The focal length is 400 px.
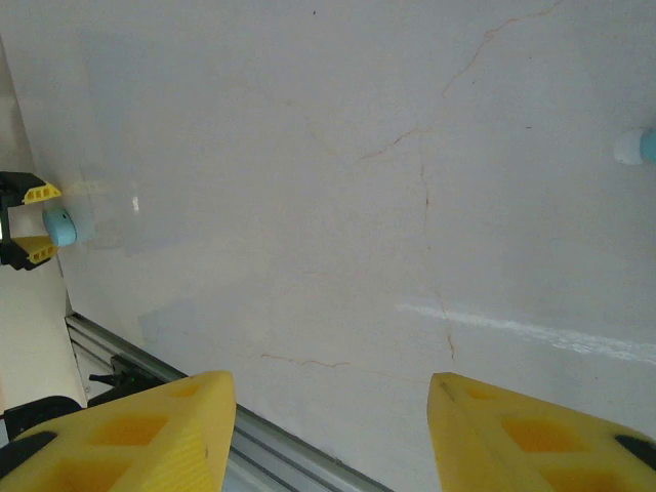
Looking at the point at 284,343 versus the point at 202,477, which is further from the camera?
the point at 284,343

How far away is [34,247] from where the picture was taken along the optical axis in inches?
21.34

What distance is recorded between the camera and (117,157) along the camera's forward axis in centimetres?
41.6

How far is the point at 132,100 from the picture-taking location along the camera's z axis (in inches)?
14.46

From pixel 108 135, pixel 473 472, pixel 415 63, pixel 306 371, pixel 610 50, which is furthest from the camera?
pixel 108 135

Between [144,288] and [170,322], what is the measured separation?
0.06 m

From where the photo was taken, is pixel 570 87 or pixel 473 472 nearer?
pixel 473 472

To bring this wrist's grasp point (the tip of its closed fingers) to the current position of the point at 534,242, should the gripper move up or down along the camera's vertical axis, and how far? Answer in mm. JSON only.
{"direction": "up", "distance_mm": 35}

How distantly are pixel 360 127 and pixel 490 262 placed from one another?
96 millimetres

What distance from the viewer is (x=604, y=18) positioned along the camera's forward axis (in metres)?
0.14

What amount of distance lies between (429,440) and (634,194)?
16.8cm

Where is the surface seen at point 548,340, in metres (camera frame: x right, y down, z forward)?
(0.099, 0.042, 0.175)

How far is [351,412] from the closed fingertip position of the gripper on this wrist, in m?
0.20

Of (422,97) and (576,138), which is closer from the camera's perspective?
(576,138)

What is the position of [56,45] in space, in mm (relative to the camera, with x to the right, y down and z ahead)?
(-303, -225, 450)

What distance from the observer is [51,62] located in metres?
0.47

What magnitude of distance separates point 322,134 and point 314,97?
0.02 metres

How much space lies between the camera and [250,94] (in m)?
0.26

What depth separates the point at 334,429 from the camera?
0.29 m

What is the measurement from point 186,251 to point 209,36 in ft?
0.60

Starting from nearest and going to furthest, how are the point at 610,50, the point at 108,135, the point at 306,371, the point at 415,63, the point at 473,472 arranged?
the point at 473,472 → the point at 610,50 → the point at 415,63 → the point at 306,371 → the point at 108,135

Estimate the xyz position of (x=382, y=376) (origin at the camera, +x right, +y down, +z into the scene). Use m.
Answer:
(0.036, 0.081, 0.245)

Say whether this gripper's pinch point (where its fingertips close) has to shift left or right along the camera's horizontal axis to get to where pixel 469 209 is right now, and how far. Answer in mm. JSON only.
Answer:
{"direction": "right", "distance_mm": 65}

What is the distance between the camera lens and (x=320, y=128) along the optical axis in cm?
23.1

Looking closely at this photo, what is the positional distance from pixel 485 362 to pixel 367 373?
8.0cm

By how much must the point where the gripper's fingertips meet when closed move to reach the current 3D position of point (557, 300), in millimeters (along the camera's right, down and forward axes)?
(97, -10, 75)

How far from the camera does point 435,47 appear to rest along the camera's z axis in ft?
0.58
